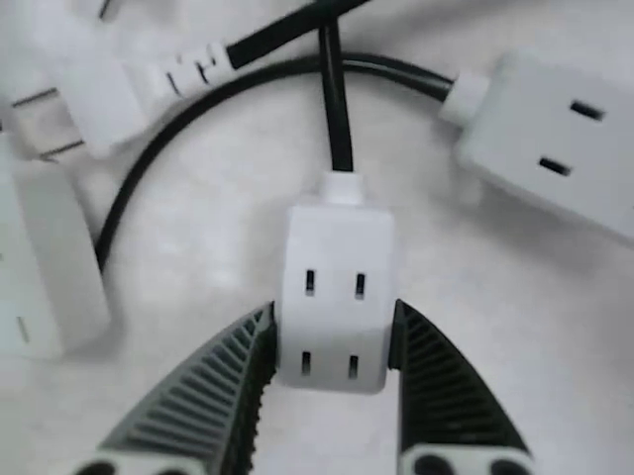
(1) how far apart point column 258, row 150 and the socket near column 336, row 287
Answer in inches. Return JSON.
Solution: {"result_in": 1.4}
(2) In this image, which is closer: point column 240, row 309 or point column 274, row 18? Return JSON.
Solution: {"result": "point column 274, row 18"}
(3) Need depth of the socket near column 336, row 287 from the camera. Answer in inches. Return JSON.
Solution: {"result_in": 4.1}
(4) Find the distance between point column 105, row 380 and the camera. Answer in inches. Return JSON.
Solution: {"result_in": 5.3}
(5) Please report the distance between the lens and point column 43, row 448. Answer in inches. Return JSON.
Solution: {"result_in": 5.9}
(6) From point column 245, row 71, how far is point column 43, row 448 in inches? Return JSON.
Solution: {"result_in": 5.5}
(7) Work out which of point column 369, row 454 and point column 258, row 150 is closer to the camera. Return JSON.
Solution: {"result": "point column 258, row 150"}
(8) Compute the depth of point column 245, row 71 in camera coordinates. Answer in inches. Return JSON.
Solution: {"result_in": 3.9}
